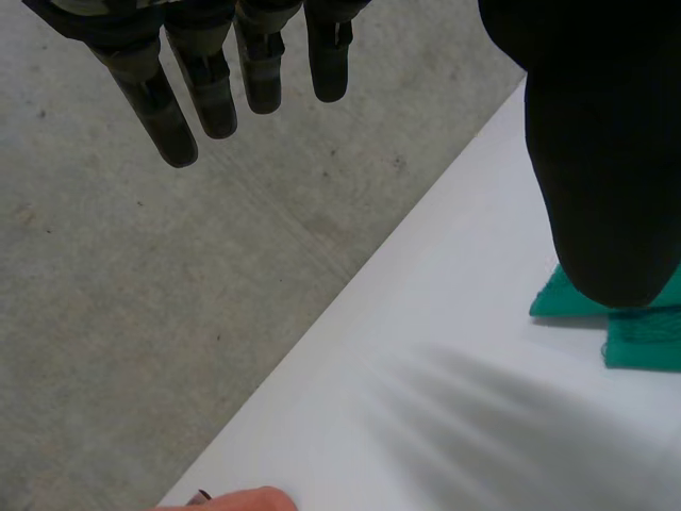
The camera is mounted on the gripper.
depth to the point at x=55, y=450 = 57.4 cm
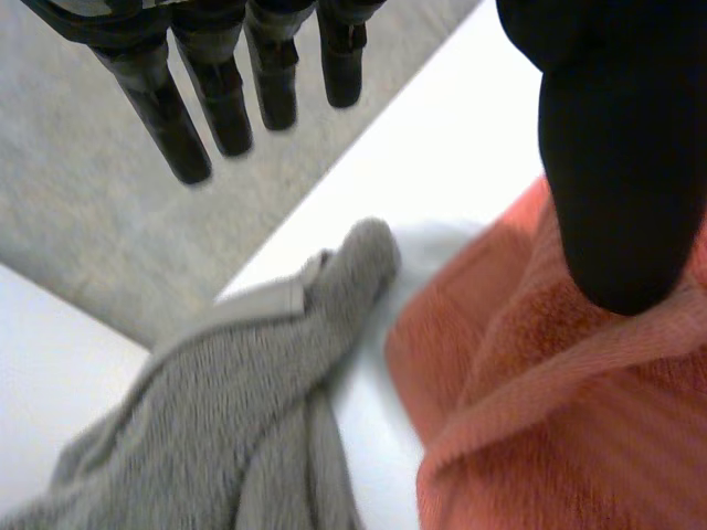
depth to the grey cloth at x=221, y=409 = 17.9 cm
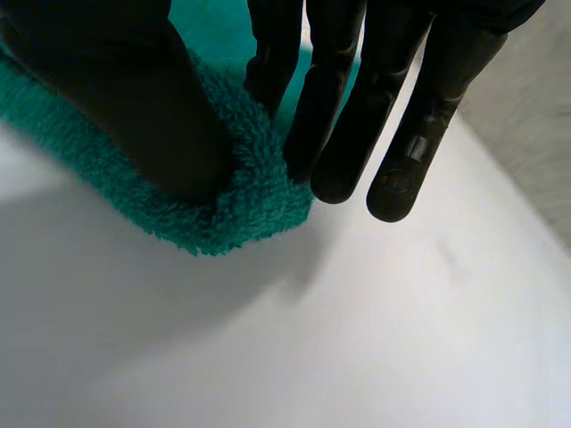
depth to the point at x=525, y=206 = 52.7 cm
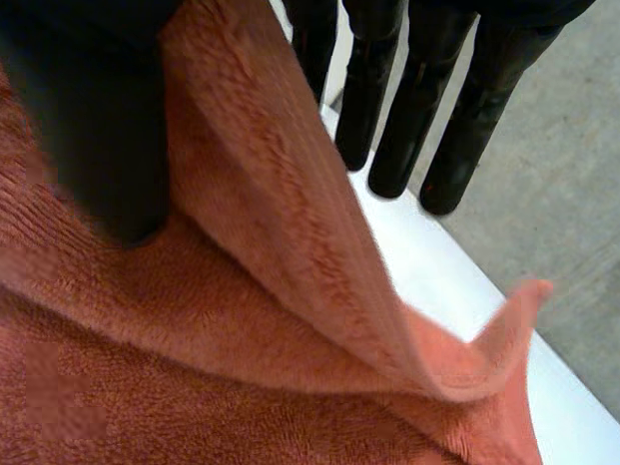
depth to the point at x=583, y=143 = 47.7 cm
